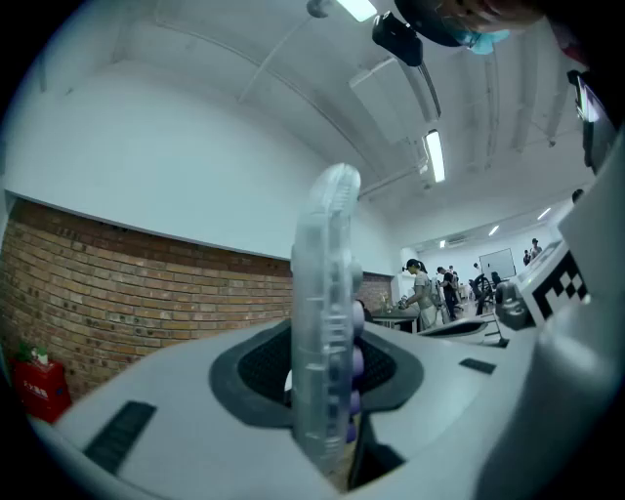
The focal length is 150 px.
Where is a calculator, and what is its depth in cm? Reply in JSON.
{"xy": [325, 322], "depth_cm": 7.4}
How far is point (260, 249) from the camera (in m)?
1.020
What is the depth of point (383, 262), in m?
2.726
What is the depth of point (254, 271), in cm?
109.0
